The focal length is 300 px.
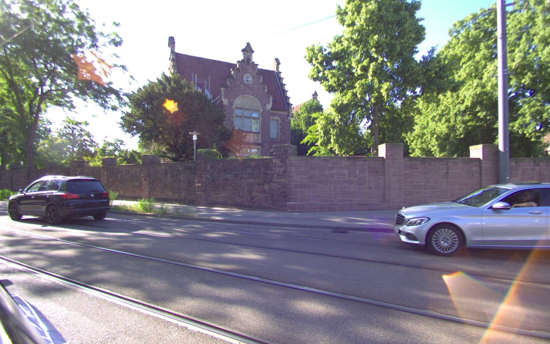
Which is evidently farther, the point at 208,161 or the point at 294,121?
the point at 294,121

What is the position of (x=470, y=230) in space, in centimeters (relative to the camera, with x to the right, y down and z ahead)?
(379, 110, 577)

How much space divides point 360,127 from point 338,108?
6084 millimetres

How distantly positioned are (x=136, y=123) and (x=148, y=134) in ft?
5.72

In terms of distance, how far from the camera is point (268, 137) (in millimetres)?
37725

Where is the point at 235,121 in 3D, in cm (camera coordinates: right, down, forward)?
(-481, -596, 3607)

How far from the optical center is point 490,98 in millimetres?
26096

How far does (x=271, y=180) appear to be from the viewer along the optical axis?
12735mm

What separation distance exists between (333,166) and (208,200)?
6.49m

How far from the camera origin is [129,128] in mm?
22608

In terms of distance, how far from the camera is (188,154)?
2418 cm

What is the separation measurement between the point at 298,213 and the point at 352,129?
533 inches

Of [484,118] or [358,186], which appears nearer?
[358,186]

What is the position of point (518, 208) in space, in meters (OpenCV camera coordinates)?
(4.70, 0.68, 5.76)

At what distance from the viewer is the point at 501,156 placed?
1204 cm

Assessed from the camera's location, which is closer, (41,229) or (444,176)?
(41,229)

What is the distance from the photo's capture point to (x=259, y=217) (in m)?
11.0

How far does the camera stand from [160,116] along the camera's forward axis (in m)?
23.7

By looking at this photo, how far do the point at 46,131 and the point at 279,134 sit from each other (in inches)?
2131

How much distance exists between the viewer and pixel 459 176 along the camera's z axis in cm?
1241

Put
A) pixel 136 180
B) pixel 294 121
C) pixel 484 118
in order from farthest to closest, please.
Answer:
pixel 294 121
pixel 484 118
pixel 136 180

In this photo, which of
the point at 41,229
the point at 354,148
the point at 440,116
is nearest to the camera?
the point at 41,229

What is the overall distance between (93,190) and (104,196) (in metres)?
0.42
